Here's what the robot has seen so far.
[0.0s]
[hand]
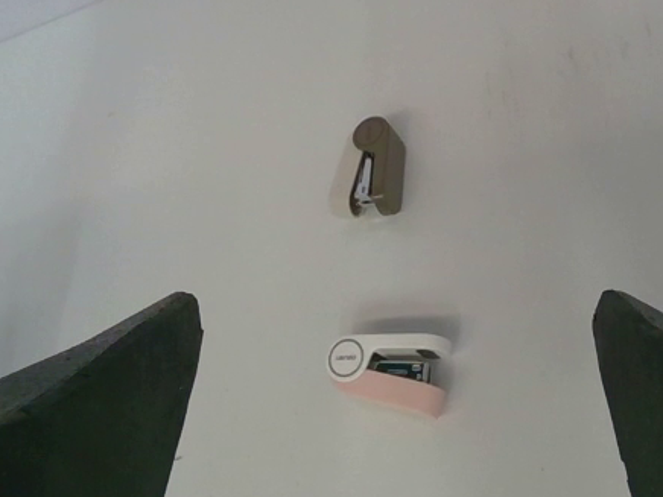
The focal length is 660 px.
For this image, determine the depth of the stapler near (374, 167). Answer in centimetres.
40.0 centimetres.
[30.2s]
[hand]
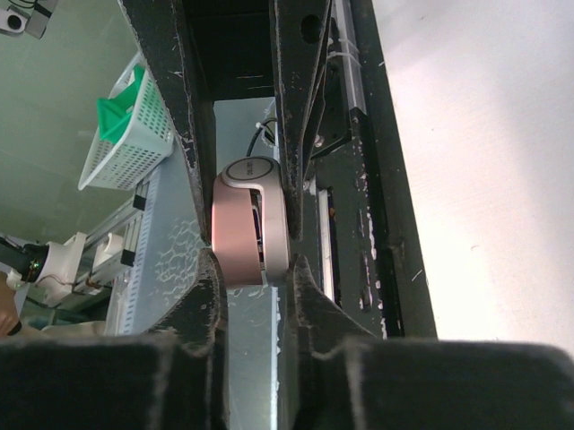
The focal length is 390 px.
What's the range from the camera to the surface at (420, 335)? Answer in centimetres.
29.7 centimetres.
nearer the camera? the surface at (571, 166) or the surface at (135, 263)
The surface at (571, 166).
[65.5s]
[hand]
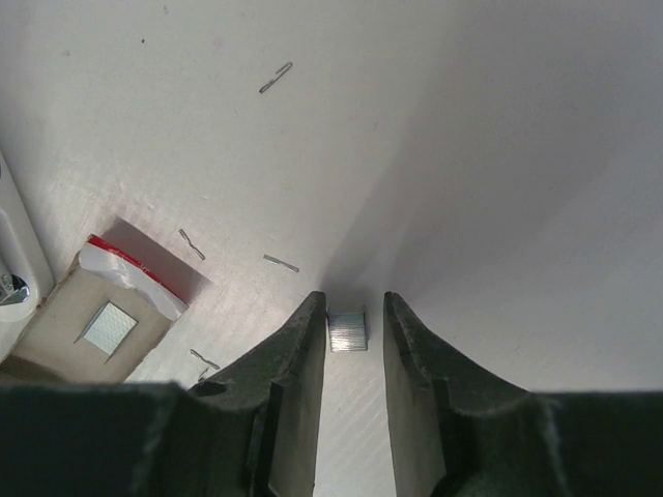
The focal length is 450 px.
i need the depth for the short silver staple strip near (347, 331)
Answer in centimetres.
15.6 centimetres.
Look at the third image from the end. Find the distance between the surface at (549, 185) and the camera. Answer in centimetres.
36.6 centimetres.
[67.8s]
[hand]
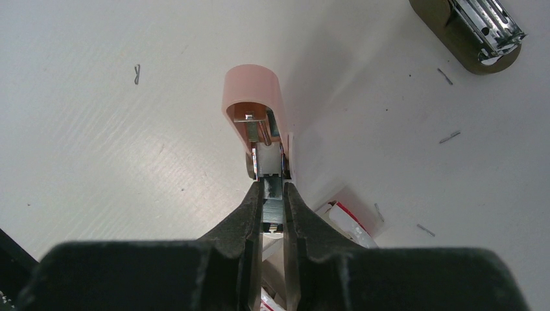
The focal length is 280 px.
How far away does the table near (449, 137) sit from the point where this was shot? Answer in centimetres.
16.1 centimetres.
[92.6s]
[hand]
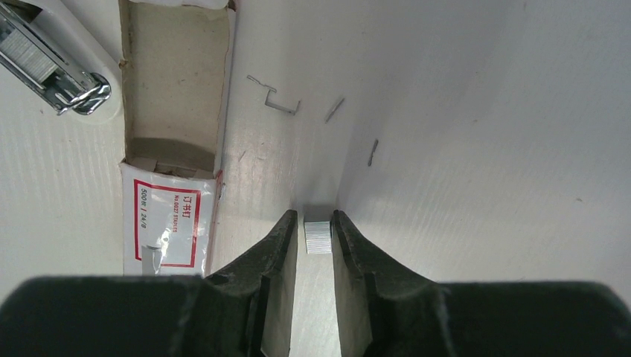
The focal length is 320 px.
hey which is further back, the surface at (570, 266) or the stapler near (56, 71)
The surface at (570, 266).
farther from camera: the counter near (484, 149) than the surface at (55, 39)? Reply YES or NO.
YES.
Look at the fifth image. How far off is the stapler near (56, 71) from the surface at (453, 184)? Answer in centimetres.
15.8 centimetres.
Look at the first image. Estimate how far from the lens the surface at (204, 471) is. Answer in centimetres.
39.7 centimetres.
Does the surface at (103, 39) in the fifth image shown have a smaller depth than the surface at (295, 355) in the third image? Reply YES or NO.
NO.
